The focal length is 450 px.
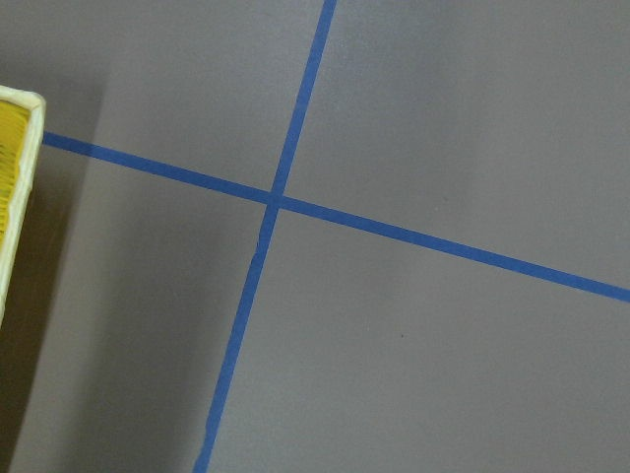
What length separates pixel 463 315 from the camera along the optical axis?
0.37 m

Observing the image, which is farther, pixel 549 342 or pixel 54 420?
pixel 549 342

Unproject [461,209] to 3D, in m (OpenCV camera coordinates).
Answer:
(0.119, -0.021, 0.372)

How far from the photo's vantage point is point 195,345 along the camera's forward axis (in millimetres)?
350

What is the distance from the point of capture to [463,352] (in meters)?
0.36

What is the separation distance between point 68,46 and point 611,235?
468 mm

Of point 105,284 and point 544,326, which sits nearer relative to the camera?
point 105,284

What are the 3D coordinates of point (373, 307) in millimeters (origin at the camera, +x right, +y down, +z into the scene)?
(46, 58, 362)

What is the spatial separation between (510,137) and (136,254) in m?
0.32

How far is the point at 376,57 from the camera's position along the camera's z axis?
0.37 meters

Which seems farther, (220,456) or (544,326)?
(544,326)

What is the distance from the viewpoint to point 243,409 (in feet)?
1.15

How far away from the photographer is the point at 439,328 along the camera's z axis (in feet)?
1.20

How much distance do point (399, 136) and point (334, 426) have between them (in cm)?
23.6

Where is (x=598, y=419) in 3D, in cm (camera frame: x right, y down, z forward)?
(23.2, 15.1, 36.9)

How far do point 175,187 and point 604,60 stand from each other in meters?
0.38

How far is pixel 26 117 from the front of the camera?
0.928ft

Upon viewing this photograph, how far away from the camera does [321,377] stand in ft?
1.17

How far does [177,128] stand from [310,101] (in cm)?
10.8

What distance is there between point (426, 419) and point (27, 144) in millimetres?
343

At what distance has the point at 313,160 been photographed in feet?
1.20
